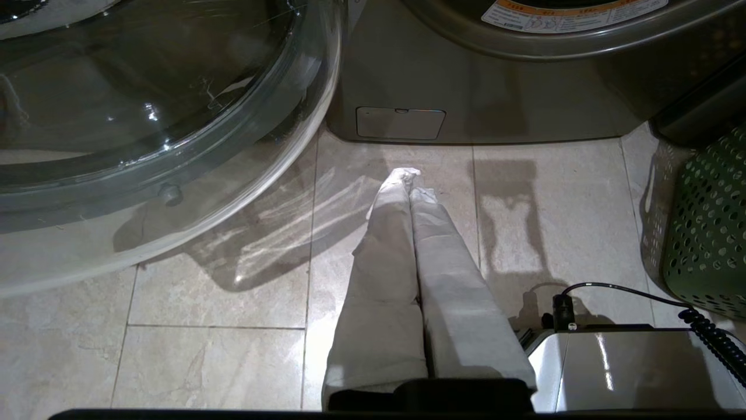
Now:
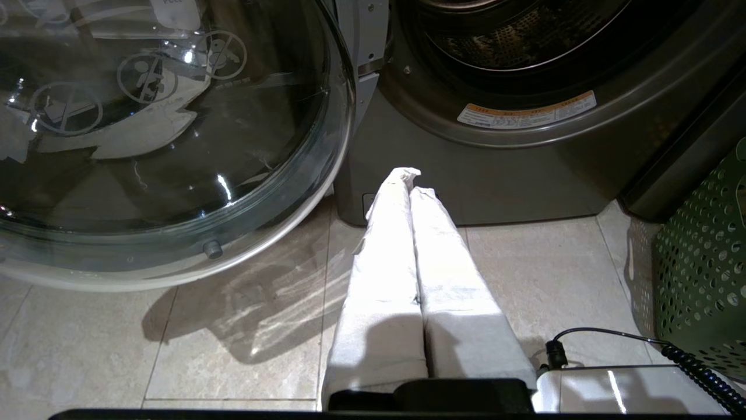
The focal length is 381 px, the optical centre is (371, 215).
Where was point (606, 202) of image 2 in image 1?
[637, 124]
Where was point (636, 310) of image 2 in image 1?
[645, 244]
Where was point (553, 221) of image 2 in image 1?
[571, 142]
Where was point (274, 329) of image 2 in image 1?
[259, 256]
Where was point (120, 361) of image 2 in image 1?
[96, 286]
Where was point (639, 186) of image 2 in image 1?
[680, 105]
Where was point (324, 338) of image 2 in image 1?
[313, 266]
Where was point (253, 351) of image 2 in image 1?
[237, 278]
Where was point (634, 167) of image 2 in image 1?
[685, 85]
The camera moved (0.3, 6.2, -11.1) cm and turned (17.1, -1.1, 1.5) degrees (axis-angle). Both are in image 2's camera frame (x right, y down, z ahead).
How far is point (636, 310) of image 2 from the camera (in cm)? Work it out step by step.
Match in image 1: (645, 244)
Lens distortion: small
Without the rotation = (645, 244) rotated by (-17.1, 1.1, -1.5) degrees = (678, 358)
Disparity in y = 358 - 310 = 48 px
Pixels from centre = 358 - 215 = 143 px
Depth = (focal length * move down - pixels from centre * move ahead) / disparity = (381 * 6.2 - 143 * (-11.1)) / 48 = (2362.2 - (-1587.3)) / 48 = 3949.5 / 48 = 82.3 cm
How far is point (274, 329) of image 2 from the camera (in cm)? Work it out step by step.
Match in image 1: (259, 256)
Lens distortion: small
Without the rotation = (259, 256) rotated by (-17.1, 1.1, -1.5) degrees = (261, 381)
Disparity in y = 381 - 329 = 52 px
Pixels from centre = 381 - 215 = 166 px
Depth = (focal length * move down - pixels from centre * move ahead) / disparity = (381 * 6.2 - 166 * (-11.1)) / 52 = (2362.2 - (-1842.6)) / 52 = 4204.8 / 52 = 80.9 cm
